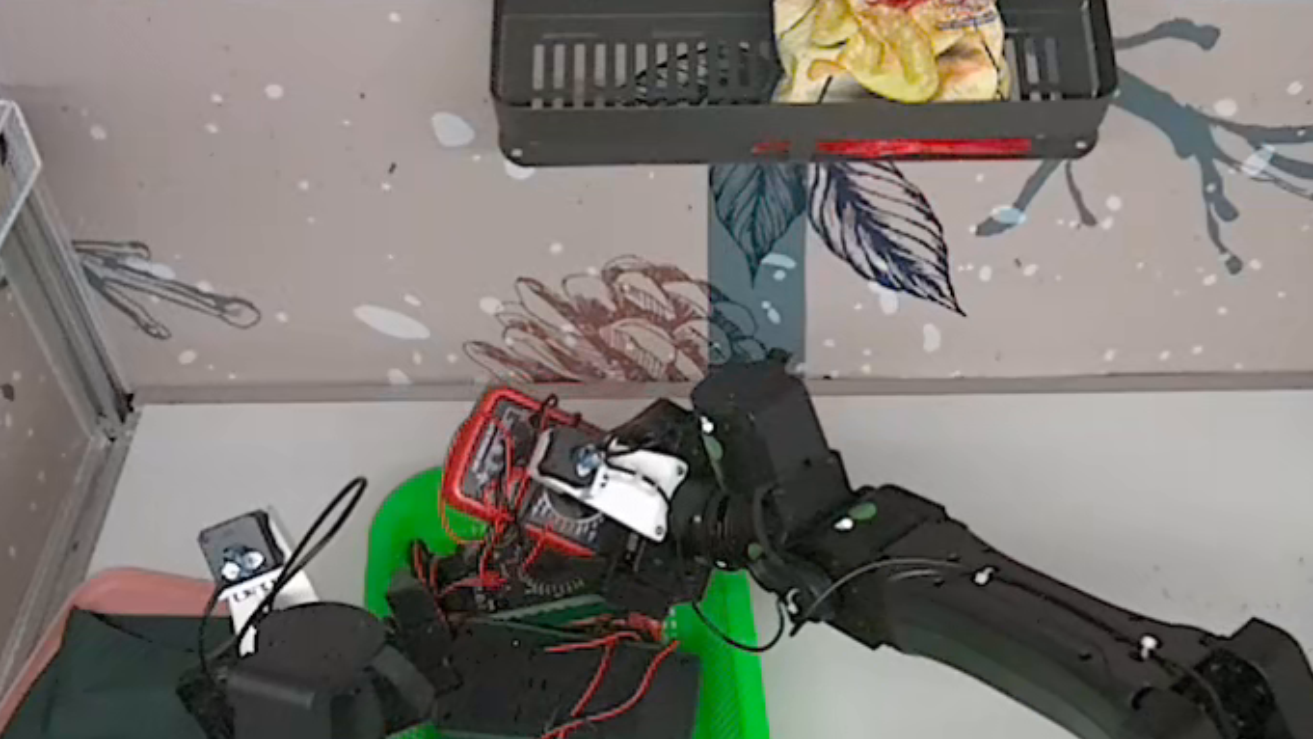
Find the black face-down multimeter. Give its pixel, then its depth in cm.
(587, 685), 91.8 cm
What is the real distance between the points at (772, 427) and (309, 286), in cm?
59.2
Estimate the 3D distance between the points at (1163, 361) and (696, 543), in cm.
60.7
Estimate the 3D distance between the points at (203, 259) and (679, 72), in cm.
43.8
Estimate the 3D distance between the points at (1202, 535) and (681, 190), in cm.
50.6
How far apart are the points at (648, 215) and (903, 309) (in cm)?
24.6
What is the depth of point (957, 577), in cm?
69.8
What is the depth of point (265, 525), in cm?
70.9
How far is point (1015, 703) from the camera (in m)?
0.683
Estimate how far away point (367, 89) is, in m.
1.071
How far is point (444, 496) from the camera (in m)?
0.914
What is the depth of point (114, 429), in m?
1.266
